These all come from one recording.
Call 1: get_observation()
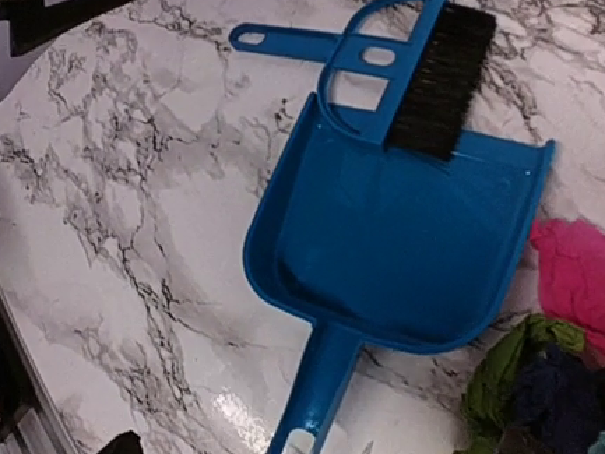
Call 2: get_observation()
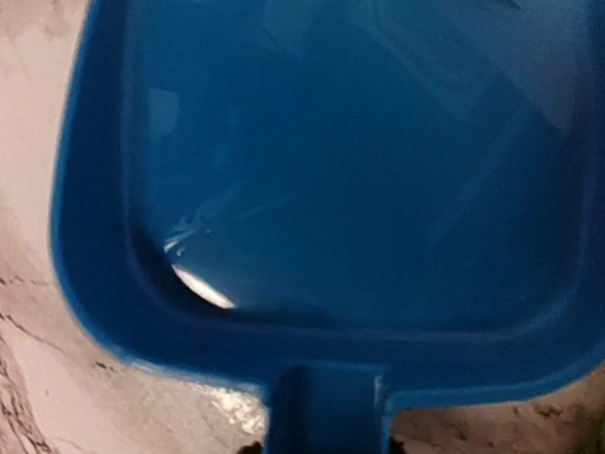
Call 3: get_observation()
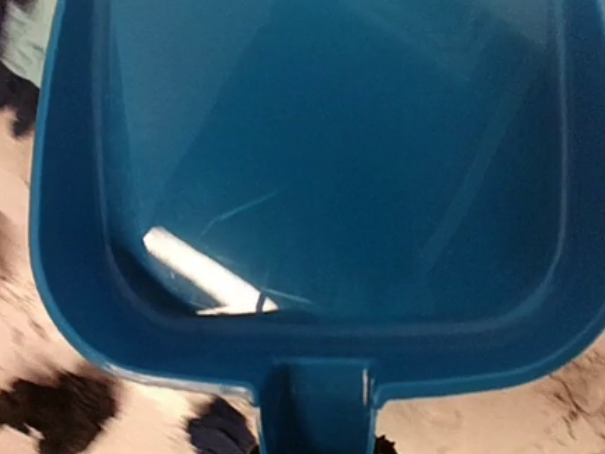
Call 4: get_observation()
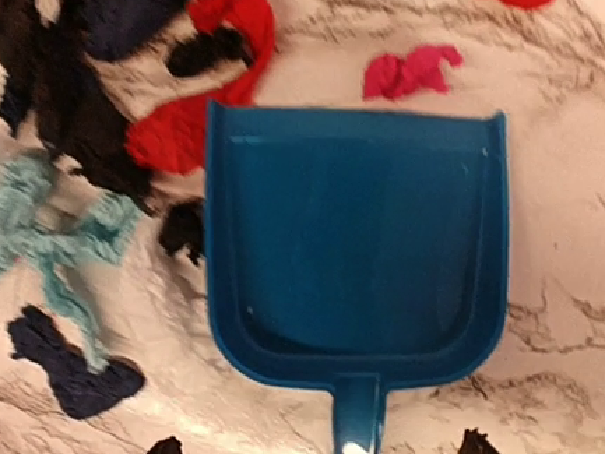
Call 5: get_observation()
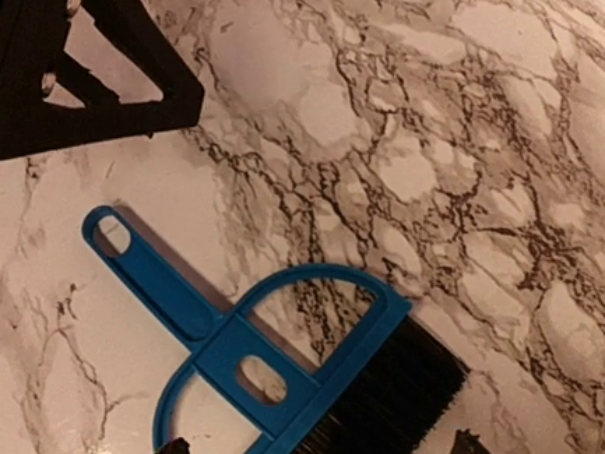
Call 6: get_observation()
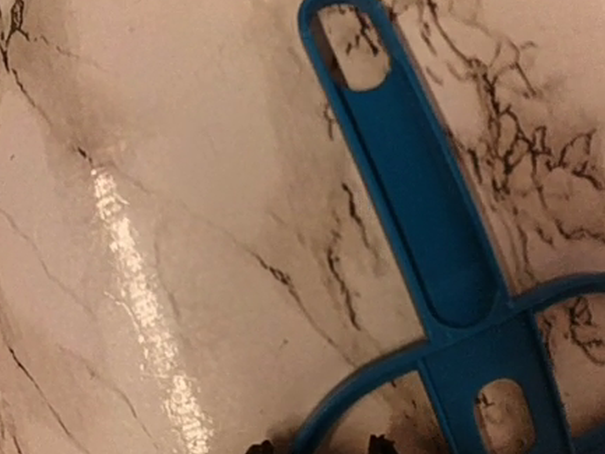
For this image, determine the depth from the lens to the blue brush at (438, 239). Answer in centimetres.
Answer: Roughly 9.5 centimeters
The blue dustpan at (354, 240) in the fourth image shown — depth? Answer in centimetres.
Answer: Roughly 19.5 centimeters
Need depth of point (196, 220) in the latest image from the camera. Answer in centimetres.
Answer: Roughly 10.0 centimeters
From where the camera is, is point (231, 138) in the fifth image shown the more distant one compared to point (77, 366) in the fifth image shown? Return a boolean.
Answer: True
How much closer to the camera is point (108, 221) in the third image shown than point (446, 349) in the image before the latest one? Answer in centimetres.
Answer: 5.4 centimeters
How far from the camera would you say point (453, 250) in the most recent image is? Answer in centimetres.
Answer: Roughly 9.5 centimeters
